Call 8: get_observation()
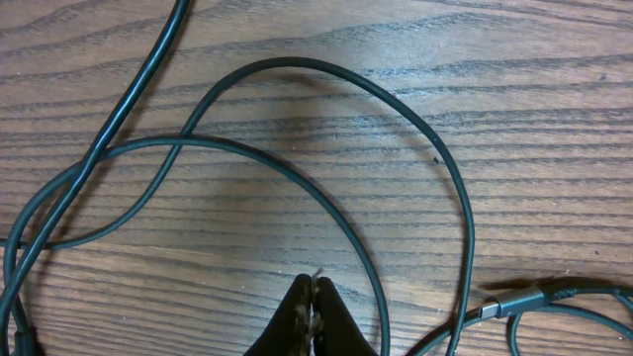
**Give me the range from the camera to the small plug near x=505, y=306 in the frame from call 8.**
0.138 m.

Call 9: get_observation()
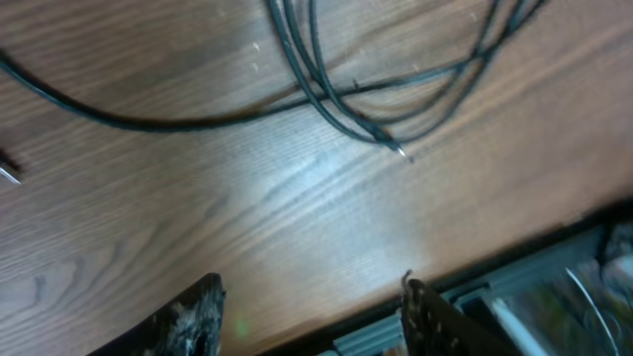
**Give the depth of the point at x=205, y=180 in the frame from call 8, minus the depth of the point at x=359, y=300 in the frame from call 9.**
-0.185 m.

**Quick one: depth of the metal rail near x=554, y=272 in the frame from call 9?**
0.359 m.

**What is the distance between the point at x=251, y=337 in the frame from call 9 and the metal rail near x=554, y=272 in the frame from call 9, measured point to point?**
0.340 m.

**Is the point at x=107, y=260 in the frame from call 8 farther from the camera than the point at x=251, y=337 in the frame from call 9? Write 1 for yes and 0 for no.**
0

